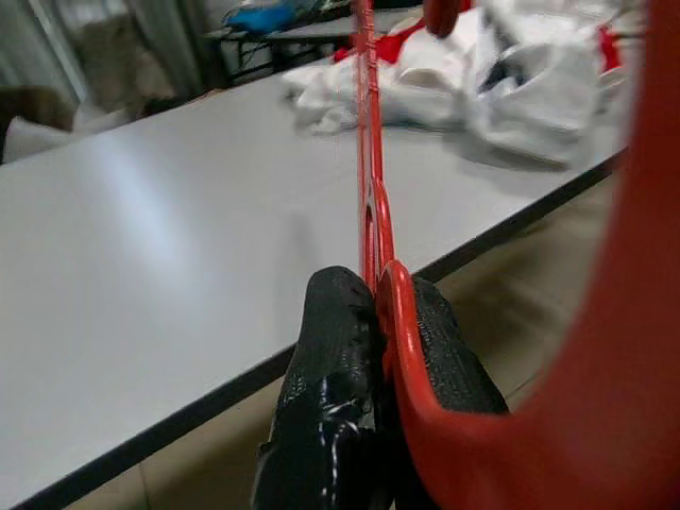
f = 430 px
**Question:** From the camera's point of view, is point (x=575, y=83) or point (x=663, y=18) farther away?
**Answer:** Point (x=575, y=83)

**Question:** Please tell me the depth of point (x=316, y=290) as seen from the camera.
**Answer:** 8.3 centimeters

**Question:** distance from camera to point (x=422, y=124)?
**Answer:** 40.4 centimeters

**Question:** What's the camera depth reading for point (x=477, y=240)?
**Answer:** 25.3 centimeters

